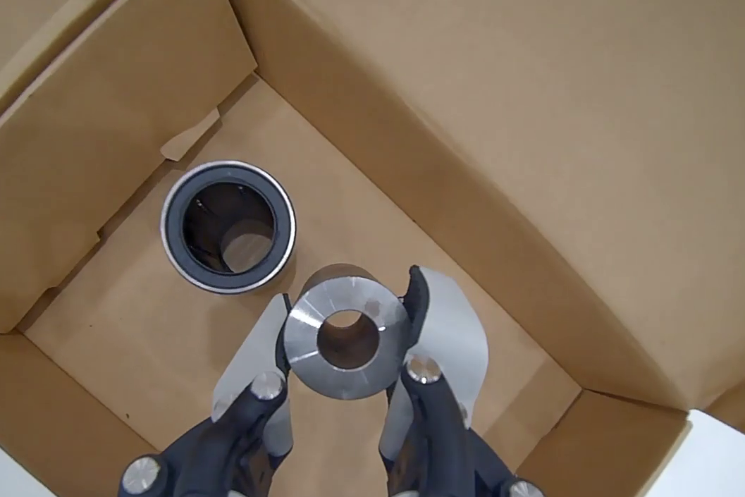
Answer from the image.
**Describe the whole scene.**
The view looks down into an open brown cardboard box. A gripper at the bottom holds a silver metal cylinder with a hole through its middle. Another hollow cylinder, with a dark ring inside a shiny rim, stands in the box to the upper left.

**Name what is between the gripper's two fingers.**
a silver metal cylinder

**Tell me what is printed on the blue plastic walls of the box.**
The box walls are brown cardboard, not blue plastic, and no printing is visible on them.

**Of the box located at (457, 114) and the steel bushing located at (304, 332), which has the smaller depth?**
The steel bushing

